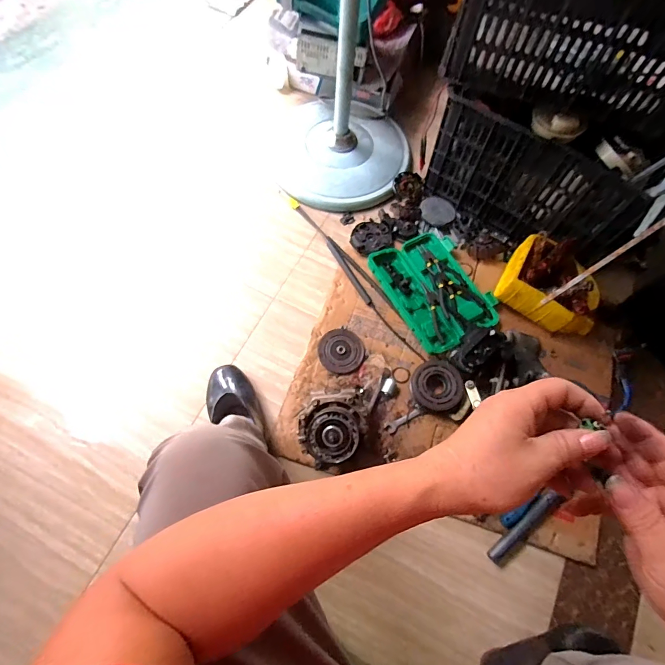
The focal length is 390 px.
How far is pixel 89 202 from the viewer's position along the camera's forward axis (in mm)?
1116

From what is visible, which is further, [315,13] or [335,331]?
[315,13]

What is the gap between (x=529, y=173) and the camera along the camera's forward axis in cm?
89.2

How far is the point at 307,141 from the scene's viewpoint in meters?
1.149

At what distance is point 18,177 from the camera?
1.158m

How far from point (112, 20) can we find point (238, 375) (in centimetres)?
157.4

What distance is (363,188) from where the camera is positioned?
3.537 ft

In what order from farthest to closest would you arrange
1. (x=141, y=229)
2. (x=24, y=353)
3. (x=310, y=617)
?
(x=141, y=229)
(x=24, y=353)
(x=310, y=617)

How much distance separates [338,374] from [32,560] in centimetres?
69.4

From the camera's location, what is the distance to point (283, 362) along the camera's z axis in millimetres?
893

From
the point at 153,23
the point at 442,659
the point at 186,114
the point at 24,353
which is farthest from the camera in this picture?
the point at 153,23

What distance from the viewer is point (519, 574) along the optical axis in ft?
2.408

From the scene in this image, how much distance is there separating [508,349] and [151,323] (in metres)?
0.879

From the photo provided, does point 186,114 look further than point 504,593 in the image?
Yes

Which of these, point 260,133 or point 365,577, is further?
point 260,133

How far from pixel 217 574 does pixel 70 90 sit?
1634 mm

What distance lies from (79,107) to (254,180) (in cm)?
64.9

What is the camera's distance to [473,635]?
2.263 feet

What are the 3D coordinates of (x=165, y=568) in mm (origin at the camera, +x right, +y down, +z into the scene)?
(-107, 151, 244)

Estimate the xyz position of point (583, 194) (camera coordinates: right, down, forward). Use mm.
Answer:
(549, -298, 847)

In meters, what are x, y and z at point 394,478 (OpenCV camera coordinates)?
(0.043, 0.101, 0.260)

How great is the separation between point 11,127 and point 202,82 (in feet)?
1.944

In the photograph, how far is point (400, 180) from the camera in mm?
1093
